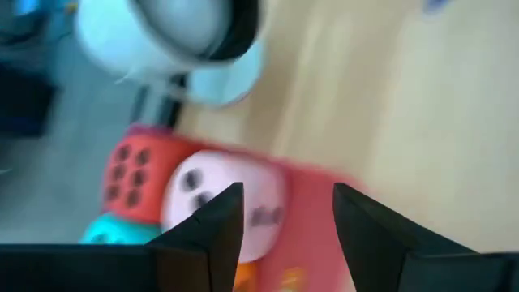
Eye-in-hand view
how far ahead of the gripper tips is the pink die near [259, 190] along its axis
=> 0.105 meters from the fingertips.
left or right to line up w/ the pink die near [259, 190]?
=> I'm going with left.
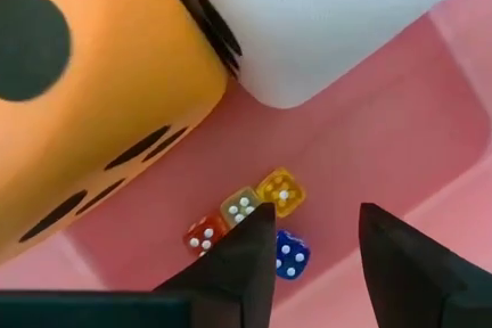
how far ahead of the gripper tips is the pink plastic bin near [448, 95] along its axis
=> 0.056 meters from the fingertips.
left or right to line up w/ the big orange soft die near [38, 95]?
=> I'm going with left.
